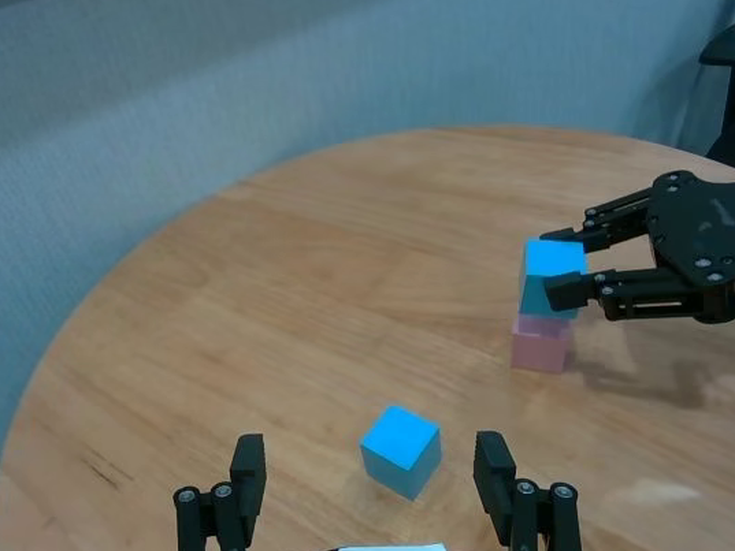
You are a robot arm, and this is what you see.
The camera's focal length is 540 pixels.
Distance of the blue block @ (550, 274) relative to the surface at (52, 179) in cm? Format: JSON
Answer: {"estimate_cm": 40.7}
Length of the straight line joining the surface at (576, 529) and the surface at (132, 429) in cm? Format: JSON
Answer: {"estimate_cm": 28.7}
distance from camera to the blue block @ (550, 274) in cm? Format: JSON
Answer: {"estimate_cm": 27.9}
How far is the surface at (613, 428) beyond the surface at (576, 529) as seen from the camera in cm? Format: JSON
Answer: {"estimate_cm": 16.2}
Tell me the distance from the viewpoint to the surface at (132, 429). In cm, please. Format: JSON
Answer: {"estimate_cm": 33.0}
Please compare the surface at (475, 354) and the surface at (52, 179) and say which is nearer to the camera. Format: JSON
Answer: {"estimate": "surface at (475, 354)"}
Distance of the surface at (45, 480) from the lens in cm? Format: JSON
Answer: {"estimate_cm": 30.8}
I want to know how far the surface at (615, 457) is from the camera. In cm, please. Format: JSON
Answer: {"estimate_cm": 27.8}
